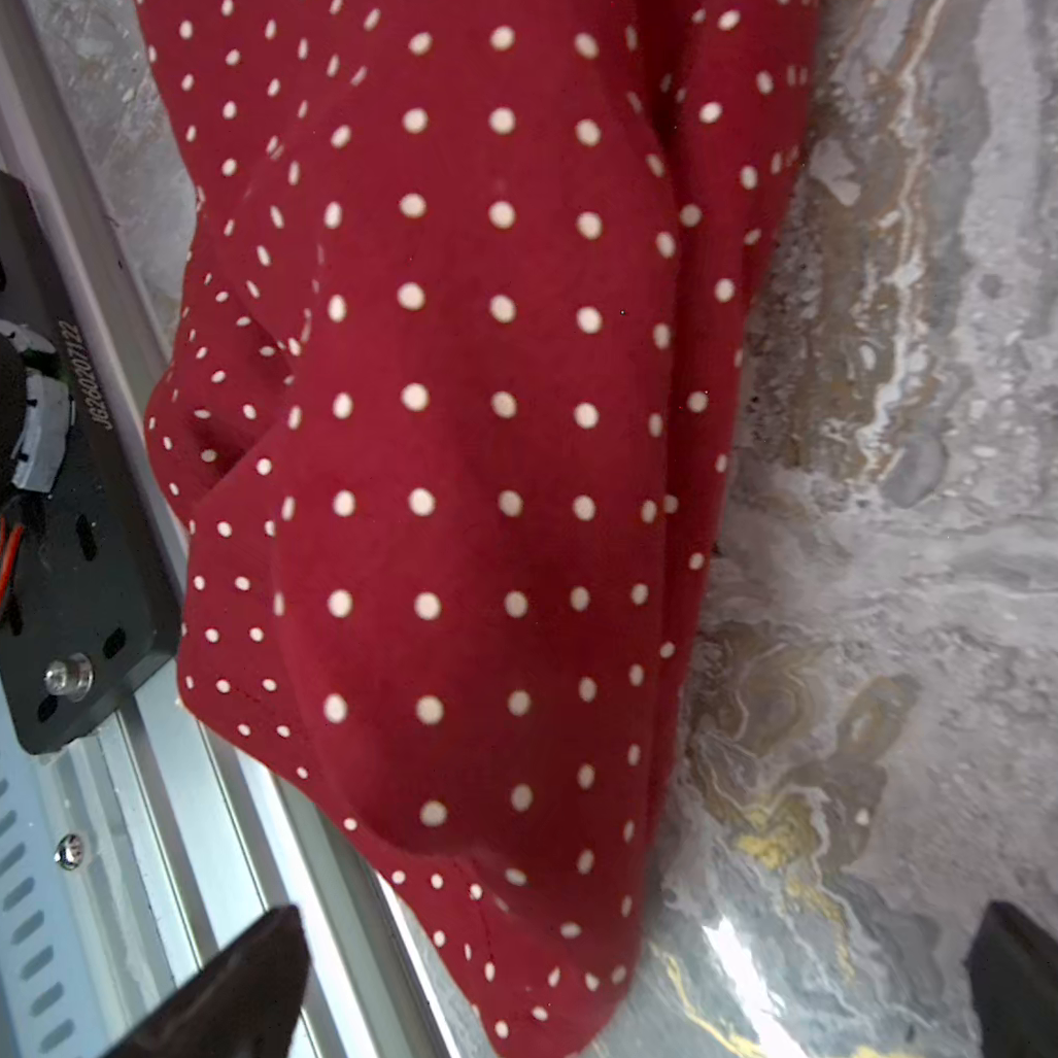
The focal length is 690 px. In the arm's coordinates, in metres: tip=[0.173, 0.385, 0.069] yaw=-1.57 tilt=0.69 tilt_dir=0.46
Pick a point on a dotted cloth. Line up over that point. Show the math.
Dotted cloth: pixel (493, 140)
Going straight down, the gripper lands at: (724, 844)
Gap right in the image ≈ -0.017 m
Gap up in the image ≈ 0.108 m
Image right, in the arm's axes = (cos(yaw), sin(yaw)) = (cos(-1.57), sin(-1.57)) = (0.001, -1.000)
Image up, in the arm's axes = (-sin(yaw), cos(yaw)) = (1.000, 0.001)
Move = gap right · image right + gap up · image up = -0.017 · (0.001, -1.000) + 0.108 · (1.000, 0.001) = (0.108, 0.017) m
New position = tip + move = (0.173, 0.385) + (0.108, 0.017) = (0.281, 0.402) m
Distance to move = √(0.108² + 0.017²) = 0.109 m
Lined up before the move (within 0.02 m)? 0.109 ≥ 0.02, so no
